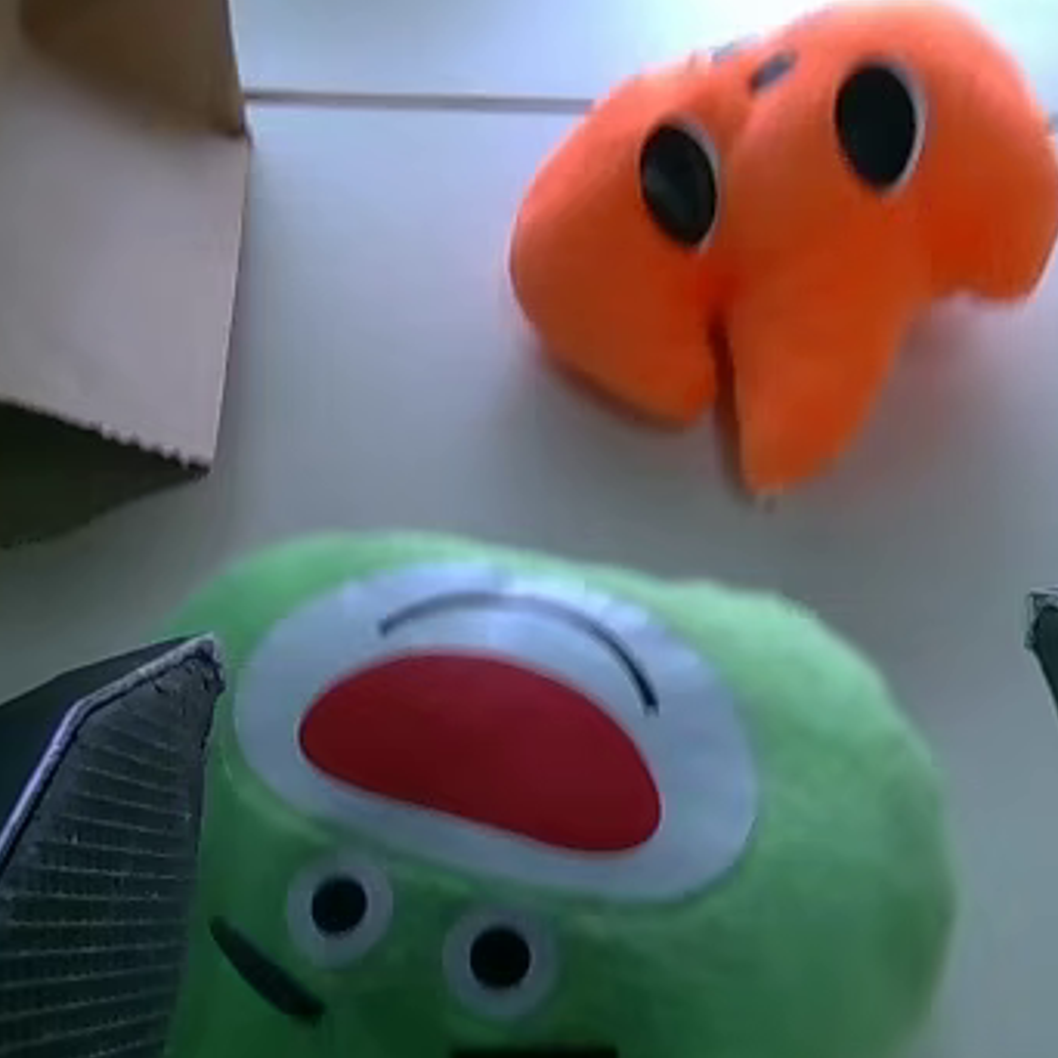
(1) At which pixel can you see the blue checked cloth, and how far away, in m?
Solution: I can't find the blue checked cloth in this picture.
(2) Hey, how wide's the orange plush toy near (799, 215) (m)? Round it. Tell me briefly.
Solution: Maybe 0.09m.
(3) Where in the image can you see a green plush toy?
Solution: (536, 911)
